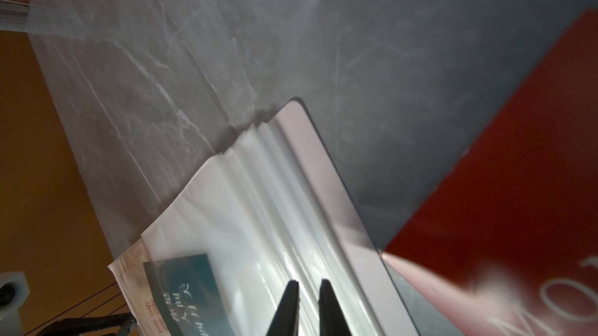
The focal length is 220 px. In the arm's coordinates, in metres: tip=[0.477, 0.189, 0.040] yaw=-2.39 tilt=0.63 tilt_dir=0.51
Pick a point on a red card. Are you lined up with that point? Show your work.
Red card: at (511, 248)
Going straight down, the gripper lands at: (339, 256)
Error right in the image ≈ 0.062 m
Error up in the image ≈ 0.033 m
Image right, in the arm's axes = (cos(yaw), sin(yaw)) = (cos(-2.39), sin(-2.39)) = (-0.731, -0.683)
Image up, in the arm's axes = (-sin(yaw), cos(yaw)) = (0.683, -0.731)
Move = error right × image right + error up × image up = 0.062 × (-0.731, -0.683) + 0.033 × (0.683, -0.731) = (-0.023, -0.066) m
Goal = tip + move = (0.477, 0.189) + (-0.023, -0.066) = (0.454, 0.123) m
Distance to move = √((-0.023)² + (-0.066)²) = 0.070 m
Lined up (within 0.02 m)? 0.070 ≥ 0.02, so no
